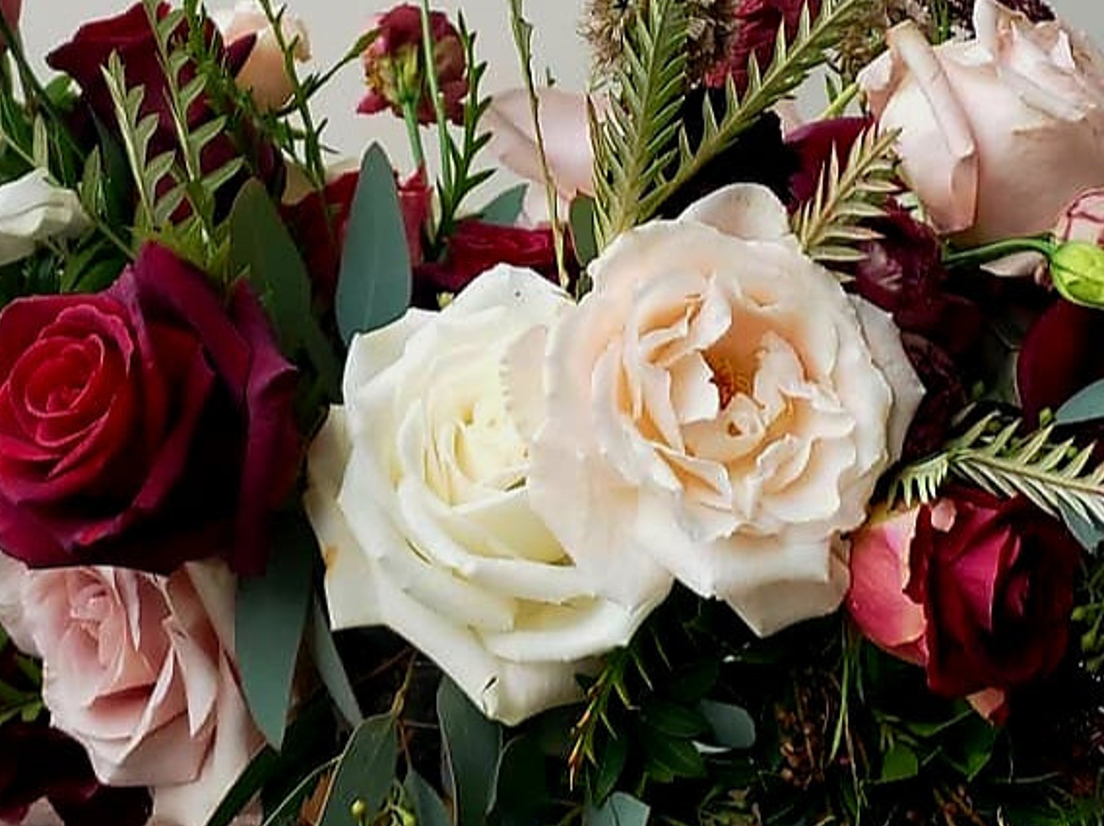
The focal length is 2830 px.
how long the cream garden rose located at [460, 501] in real life
(Unit: cm) A rough figure will do. Digits only. -> 11
Teleop here, how wide is the white rose located at [720, 413] so I can set the jaws in cm? A rough figure will do. Digits only. -> 9
Give me the direct distance from the white rose located at [720, 413] to the cream garden rose located at [460, 501]. (Unit: cm) A rough figure will do. Digits only. -> 7
